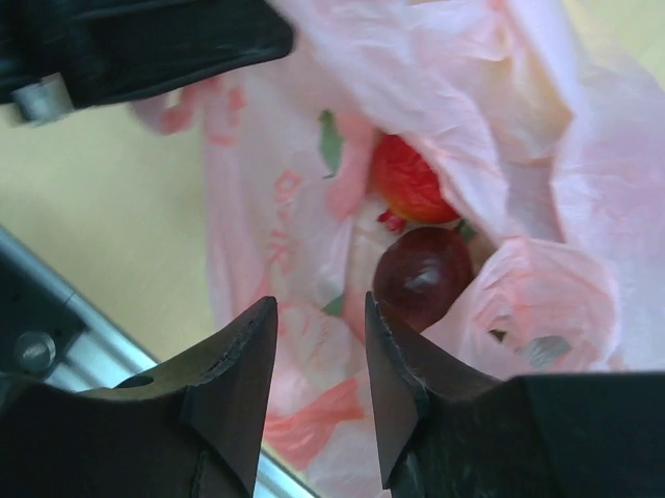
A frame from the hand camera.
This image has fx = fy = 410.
### Point (178,332): less than 23 cm from camera? Reply YES or NO.
NO.

### Is the distance from the camera to point (142,250) greater than the distance to point (206,83)? Reply YES or NO.
YES.

### Which one's further back, point (75,441) or point (333,292)?
Point (333,292).

### What distance separates point (178,332) from point (206,83)?
19.3 cm.

### Checking: how far is point (86,294) from my camera right now?
29.4 cm.

